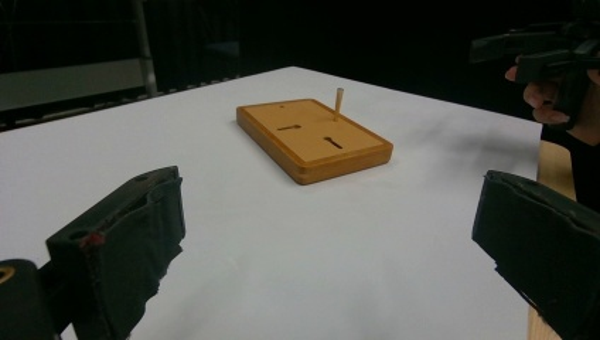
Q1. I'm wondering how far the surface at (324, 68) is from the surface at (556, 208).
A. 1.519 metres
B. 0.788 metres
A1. B

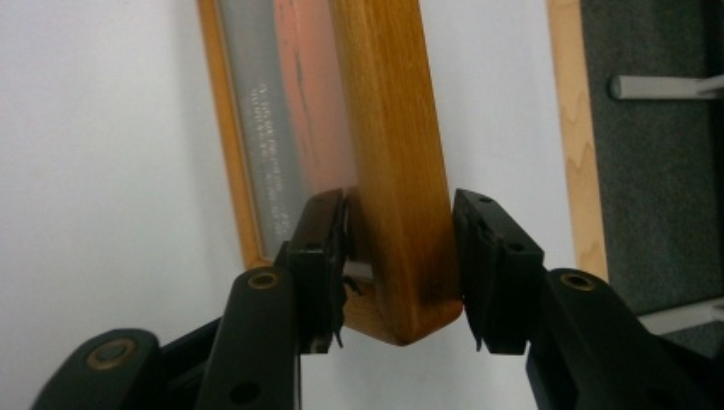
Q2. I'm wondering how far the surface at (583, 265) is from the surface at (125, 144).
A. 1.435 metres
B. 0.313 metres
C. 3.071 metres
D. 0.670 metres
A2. B

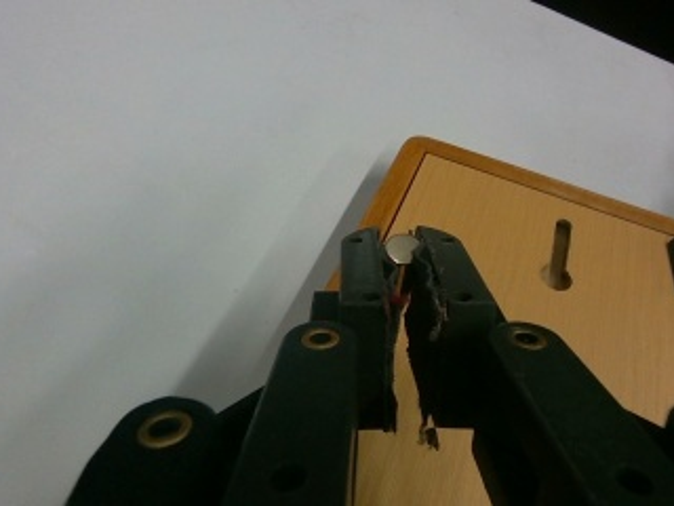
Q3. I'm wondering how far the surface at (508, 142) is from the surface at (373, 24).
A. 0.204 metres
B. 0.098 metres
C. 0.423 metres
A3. B

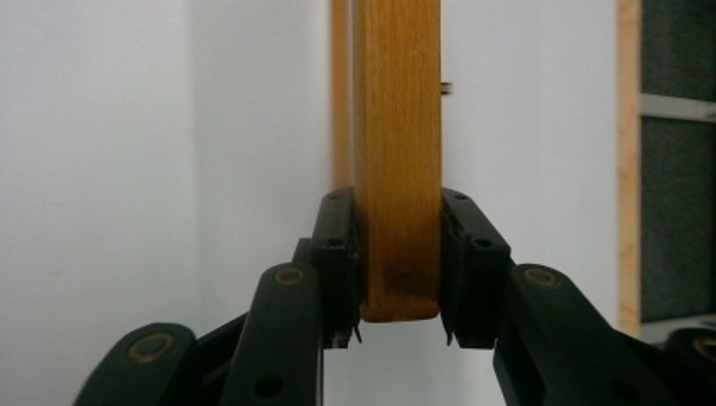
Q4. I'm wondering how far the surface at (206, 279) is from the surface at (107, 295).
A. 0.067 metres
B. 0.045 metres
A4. B

